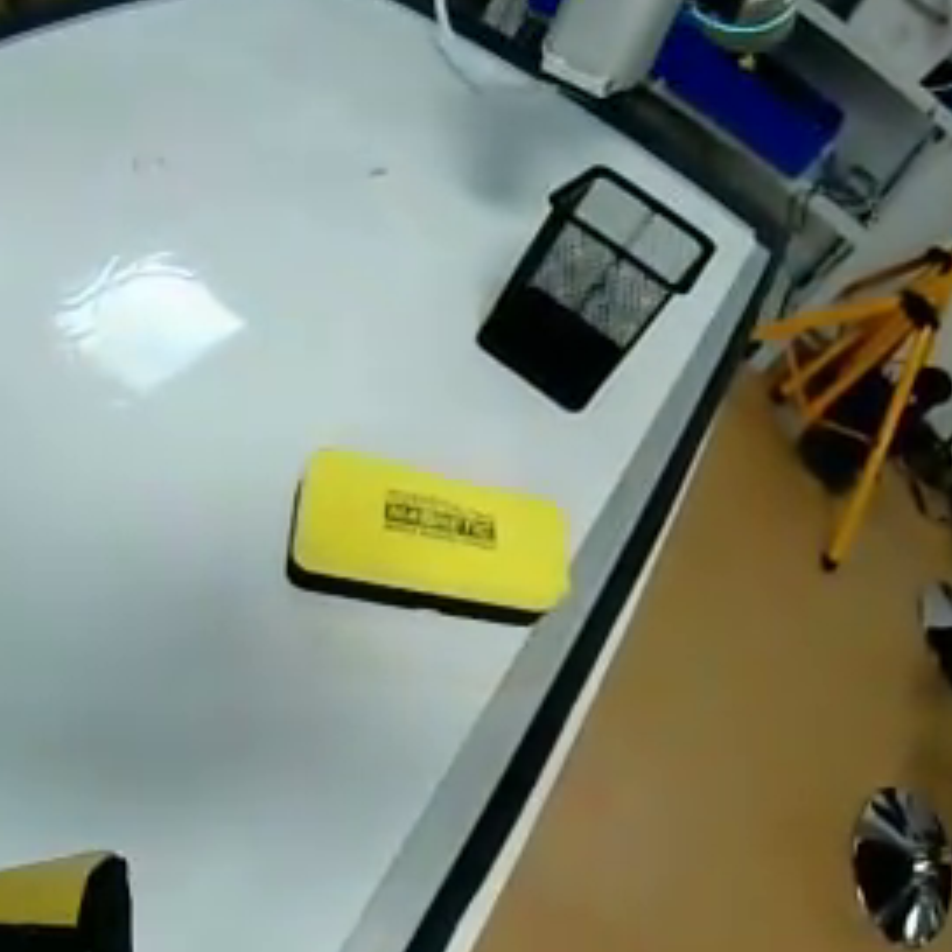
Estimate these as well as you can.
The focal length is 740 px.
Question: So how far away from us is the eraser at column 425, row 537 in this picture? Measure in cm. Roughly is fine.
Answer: 28 centimetres

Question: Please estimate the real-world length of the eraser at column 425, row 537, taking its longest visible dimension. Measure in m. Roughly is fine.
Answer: 0.11 metres

